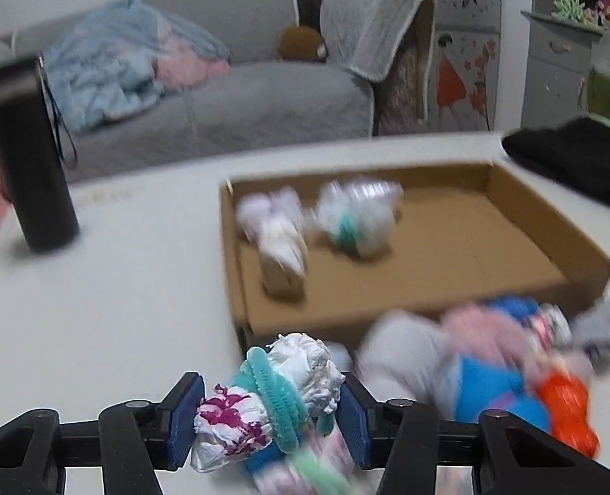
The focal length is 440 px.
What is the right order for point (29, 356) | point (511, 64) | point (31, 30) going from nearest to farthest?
point (29, 356), point (31, 30), point (511, 64)

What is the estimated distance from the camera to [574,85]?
1.347m

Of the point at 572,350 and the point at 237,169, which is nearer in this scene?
the point at 572,350

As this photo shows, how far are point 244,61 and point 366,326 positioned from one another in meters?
1.643

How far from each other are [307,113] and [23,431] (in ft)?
4.353

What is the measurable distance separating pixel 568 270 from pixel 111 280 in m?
0.449

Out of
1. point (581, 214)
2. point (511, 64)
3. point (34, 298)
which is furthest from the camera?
point (511, 64)

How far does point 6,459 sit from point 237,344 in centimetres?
26.6

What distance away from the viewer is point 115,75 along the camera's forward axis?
1.213 meters

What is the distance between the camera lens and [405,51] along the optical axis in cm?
134.2

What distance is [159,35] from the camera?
1.463 metres

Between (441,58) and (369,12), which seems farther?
(441,58)

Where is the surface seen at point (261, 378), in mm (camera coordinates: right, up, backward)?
(-14, -42, -137)

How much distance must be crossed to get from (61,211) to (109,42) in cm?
116.4

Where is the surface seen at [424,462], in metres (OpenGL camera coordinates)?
(0.024, -0.041, -0.077)

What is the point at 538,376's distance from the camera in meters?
0.260

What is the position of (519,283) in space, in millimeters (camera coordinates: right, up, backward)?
(201, -31, -381)

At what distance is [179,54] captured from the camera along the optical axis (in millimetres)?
1462

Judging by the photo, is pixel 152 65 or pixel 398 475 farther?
pixel 152 65

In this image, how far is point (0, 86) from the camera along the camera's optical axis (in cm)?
34.1

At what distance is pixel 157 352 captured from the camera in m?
0.326

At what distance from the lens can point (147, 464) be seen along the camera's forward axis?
0.073 meters

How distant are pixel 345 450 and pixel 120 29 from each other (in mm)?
1618
